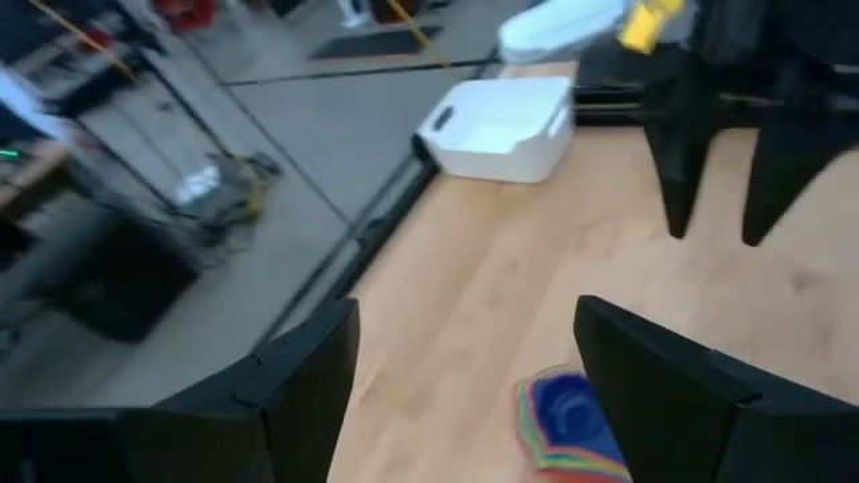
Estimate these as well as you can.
> How wide is the basket near (503, 128), so I know how far to open the claw? (in cm) Reply in plain English.
I'd put it at 22.2 cm.
> What's the distance from my viewpoint to the basket near (503, 128)? (in cm) Reply in plain English.
67.7 cm.
